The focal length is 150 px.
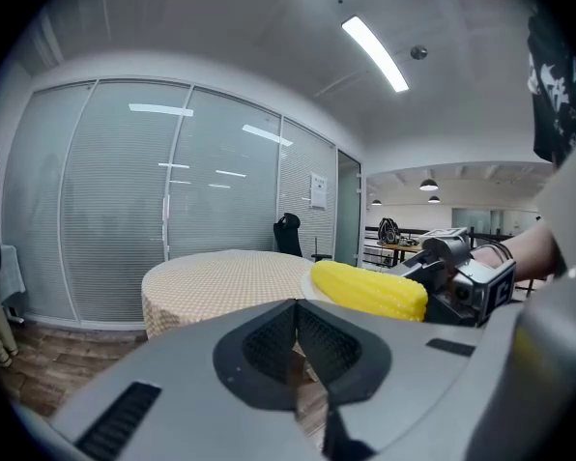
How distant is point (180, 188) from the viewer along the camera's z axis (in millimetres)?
1037

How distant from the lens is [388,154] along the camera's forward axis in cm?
229.5

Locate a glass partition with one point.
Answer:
[164,206]

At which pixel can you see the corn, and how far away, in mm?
[368,289], 124 mm

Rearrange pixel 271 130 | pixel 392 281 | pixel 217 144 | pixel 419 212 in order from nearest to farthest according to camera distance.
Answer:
pixel 392 281
pixel 217 144
pixel 271 130
pixel 419 212

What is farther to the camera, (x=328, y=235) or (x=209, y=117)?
(x=328, y=235)

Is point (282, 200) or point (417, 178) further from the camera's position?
point (417, 178)

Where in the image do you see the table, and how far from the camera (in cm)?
(226,273), 69.1 cm

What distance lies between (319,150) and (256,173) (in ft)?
3.514

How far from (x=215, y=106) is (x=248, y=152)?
23.04 inches

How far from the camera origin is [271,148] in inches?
58.39

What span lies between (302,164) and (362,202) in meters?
1.640

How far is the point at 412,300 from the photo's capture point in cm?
9.2

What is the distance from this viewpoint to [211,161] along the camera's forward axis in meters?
1.158

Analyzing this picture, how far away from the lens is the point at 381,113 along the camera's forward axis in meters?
2.209

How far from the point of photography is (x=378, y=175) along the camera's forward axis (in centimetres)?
253.5

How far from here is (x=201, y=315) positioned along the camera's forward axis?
13.52 inches

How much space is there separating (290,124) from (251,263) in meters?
1.715

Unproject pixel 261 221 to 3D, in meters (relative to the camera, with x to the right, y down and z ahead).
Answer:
(-0.278, -0.091, 1.505)

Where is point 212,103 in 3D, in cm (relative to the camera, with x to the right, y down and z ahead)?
(-74.4, -123.2, 106.0)
